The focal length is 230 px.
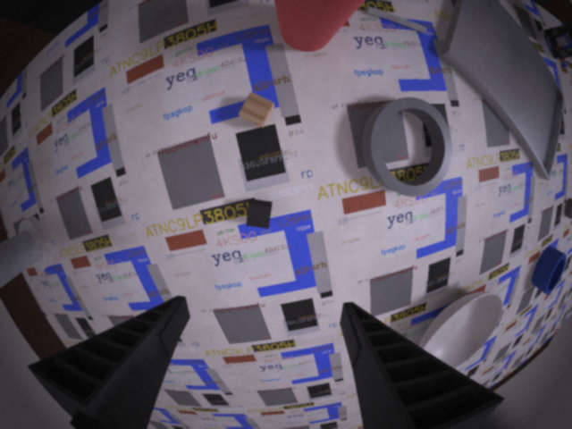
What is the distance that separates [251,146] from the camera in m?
0.213

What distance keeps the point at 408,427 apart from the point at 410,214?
0.240 m

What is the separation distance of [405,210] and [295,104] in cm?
16.2

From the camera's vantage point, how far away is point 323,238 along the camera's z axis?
241mm

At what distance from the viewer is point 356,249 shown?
0.247 m

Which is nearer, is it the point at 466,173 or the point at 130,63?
the point at 130,63

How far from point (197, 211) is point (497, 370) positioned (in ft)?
3.021

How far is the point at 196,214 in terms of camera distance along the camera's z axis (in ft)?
0.753

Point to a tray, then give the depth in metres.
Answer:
(503,78), 0.185 metres

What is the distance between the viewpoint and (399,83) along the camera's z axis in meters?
0.197

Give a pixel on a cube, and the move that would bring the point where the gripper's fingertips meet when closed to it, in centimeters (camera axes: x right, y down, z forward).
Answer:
[256,109], offset (-1.4, -13.4, 8.1)

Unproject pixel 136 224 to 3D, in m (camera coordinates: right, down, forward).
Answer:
(-0.171, 0.012, 0.230)

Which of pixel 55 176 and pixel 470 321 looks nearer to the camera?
pixel 55 176

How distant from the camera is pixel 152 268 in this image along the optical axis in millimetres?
246

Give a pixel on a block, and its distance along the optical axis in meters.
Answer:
[258,214], 0.210 meters

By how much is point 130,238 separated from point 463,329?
20.99 inches

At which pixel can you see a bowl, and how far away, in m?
(463, 327), 0.297 m

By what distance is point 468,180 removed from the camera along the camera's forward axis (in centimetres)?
22.9

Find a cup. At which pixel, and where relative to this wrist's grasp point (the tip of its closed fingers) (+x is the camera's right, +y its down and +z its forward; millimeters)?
(313,21), offset (29, -175, 17)

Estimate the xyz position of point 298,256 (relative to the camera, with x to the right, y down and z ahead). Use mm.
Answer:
(13, 45, 247)

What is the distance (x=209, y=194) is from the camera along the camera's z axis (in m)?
0.224

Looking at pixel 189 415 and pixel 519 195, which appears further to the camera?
pixel 189 415
